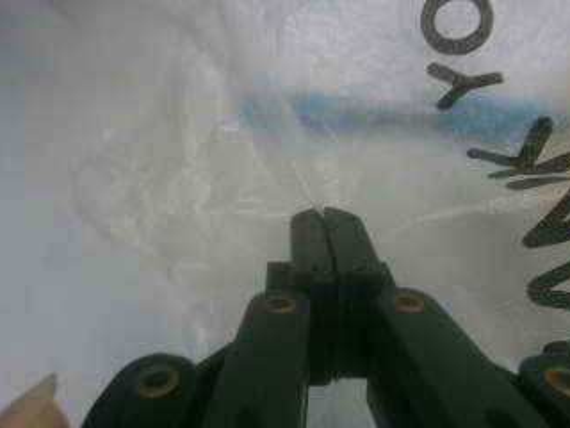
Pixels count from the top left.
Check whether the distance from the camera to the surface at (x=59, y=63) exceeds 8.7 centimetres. Yep
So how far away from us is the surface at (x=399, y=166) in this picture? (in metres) It's roughly 0.152 metres from the lens.
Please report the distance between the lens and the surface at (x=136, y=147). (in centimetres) It's roughly 17.2 centimetres from the lens.
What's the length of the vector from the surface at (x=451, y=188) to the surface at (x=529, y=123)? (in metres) Around 0.042 metres, point to point.
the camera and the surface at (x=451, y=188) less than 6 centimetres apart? Nope
